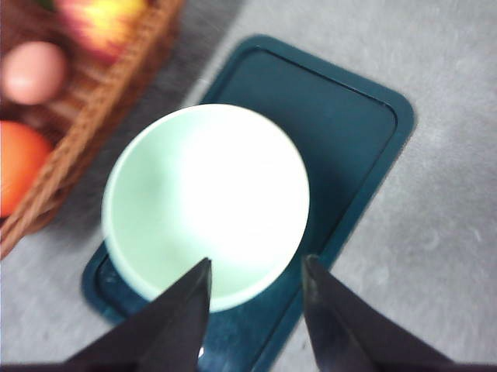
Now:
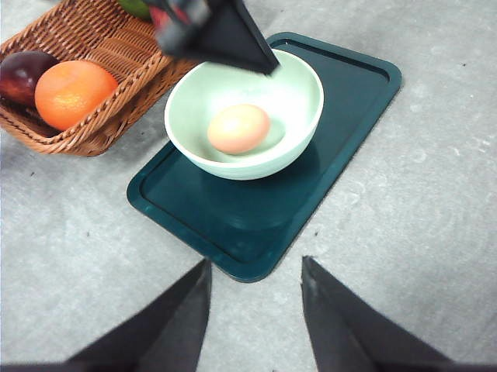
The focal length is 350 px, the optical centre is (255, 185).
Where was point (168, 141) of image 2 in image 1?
hidden
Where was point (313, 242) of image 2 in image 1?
[299, 359]
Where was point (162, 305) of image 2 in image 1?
on the gripper
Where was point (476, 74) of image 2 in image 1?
out of view
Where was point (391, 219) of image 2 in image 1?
hidden
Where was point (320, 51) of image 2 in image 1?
[307, 68]
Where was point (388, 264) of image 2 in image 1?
out of view
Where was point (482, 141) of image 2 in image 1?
out of view
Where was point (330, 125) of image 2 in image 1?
[320, 192]
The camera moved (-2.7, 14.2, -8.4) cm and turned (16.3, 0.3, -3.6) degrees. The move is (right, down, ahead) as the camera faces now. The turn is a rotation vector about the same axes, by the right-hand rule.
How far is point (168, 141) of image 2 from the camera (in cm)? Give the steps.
Match in image 1: hidden, so can't triangulate
Estimated depth ≈ 36.8 cm
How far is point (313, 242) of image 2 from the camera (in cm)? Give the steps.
Match in image 1: (299, 359)
Lens distortion: small
With the camera's turn undone = (299, 359) rotated by (-16.3, -0.3, 3.6) degrees = (290, 511)
Parallax in y = 511 - 242 = 269 px
Pixels from centre = 511 - 185 = 326 px
Depth = (focal length × move down - pixels from centre × move ahead) / parallax = (350 × 14.2 - 326 × (-8.4)) / 269 = (4970 - (-2738.4)) / 269 = 7708.4 / 269 = 28.7 cm
